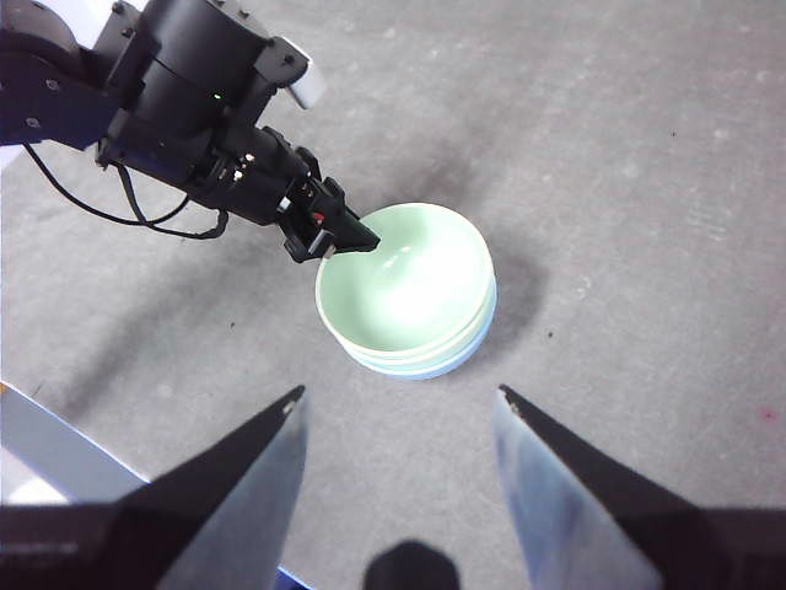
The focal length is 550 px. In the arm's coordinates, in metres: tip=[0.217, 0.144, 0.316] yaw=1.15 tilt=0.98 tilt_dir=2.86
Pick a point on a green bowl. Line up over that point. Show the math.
Green bowl: pixel (397, 300)
Where the gripper would land: (487, 577)
Gap right in the image ≈ -0.056 m
Gap up in the image ≈ 0.204 m
Image right, in the arm's axes = (cos(yaw), sin(yaw)) = (cos(1.15), sin(1.15)) = (0.408, 0.913)
Image up, in the arm's axes = (-sin(yaw), cos(yaw)) = (-0.913, 0.408)
Move = gap right × image right + gap up × image up = -0.056 × (0.408, 0.913) + 0.204 × (-0.913, 0.408) = (-0.209, 0.032) m
New position = tip + move = (0.217, 0.144) + (-0.209, 0.032) = (0.008, 0.176) m
Distance to move = √((-0.209)² + 0.032²) = 0.211 m
Lined up before moving (within 0.02 m)? 0.211 ≥ 0.02, so no
